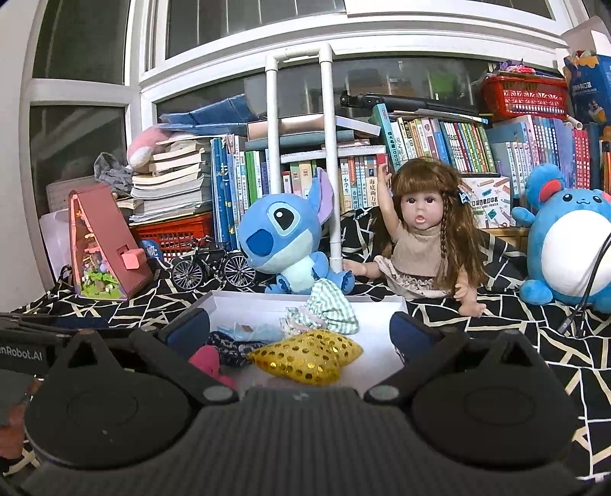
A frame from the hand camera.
[request] What depth does the camera see the spot at pixel (501, 322) at? Reply in plain English.
[reply] The depth of the spot at pixel (501, 322) is 31.0 centimeters.
[request] Could you estimate how far the spot at pixel (305, 176) is from the camera? Reply in plain English.
[reply] The spot at pixel (305, 176) lies at roughly 54.1 centimeters from the camera.
[request] distance camera the spot at pixel (244, 69)
Reply in plain English.
[reply] Seen from the camera, the spot at pixel (244, 69) lies at a depth of 66.7 centimeters.
[request] Okay, the spot at pixel (495, 37) versus the spot at pixel (134, 71): which one's closer to the camera? Reply in plain English.
[reply] Comparing the spot at pixel (495, 37) and the spot at pixel (134, 71), the smaller distance from the camera belongs to the spot at pixel (495, 37).
[request] Please estimate how far the spot at pixel (99, 73) lies from the spot at pixel (305, 176). Reply in plain English.
[reply] In the real scene, the spot at pixel (99, 73) and the spot at pixel (305, 176) are separated by 76.1 centimeters, point to point.
[request] How far apart, point to point, are the spot at pixel (304, 200) and the spot at pixel (134, 71)? Reply in plain English.
[reply] The real-world distance between the spot at pixel (304, 200) and the spot at pixel (134, 71) is approximately 80.1 centimeters.
